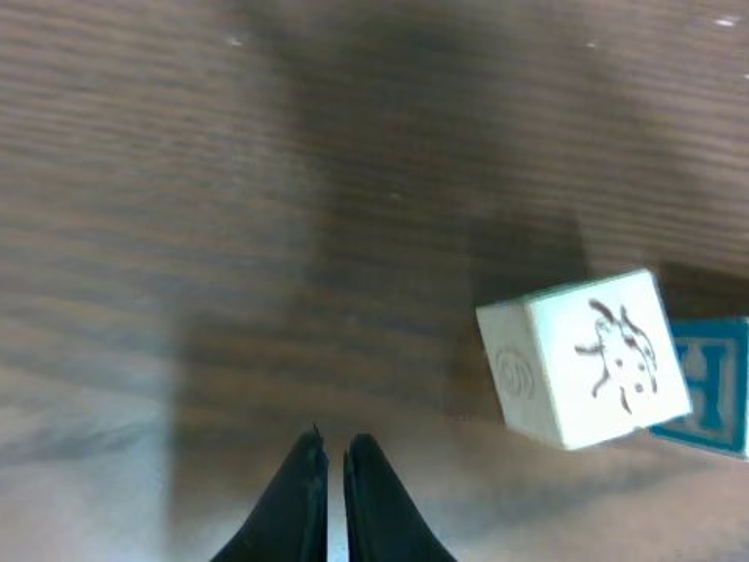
In this image, is the cube located at [579, 350] narrower than 70 millimeters? Return a boolean.

True

the depth at the cube located at [579, 350]? Report lengths in millimeters. Reply in plain English.

The cube located at [579, 350] lies at roughly 102 millimeters from the camera.

